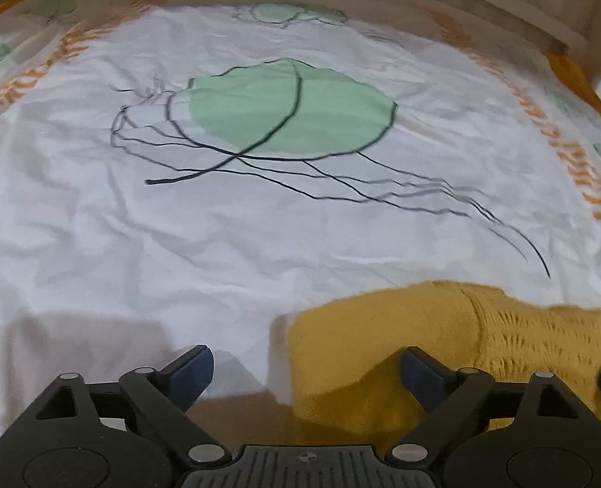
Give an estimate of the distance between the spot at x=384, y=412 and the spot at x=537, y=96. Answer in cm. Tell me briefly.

Straight line: 71.9 centimeters.

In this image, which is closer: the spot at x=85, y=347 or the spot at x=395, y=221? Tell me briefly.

Should be the spot at x=85, y=347.

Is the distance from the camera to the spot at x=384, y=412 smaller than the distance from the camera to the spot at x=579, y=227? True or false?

True.

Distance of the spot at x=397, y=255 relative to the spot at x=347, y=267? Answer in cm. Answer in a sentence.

They're about 3.4 centimeters apart.

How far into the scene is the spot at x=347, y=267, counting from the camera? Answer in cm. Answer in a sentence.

Its depth is about 18.5 centimeters.

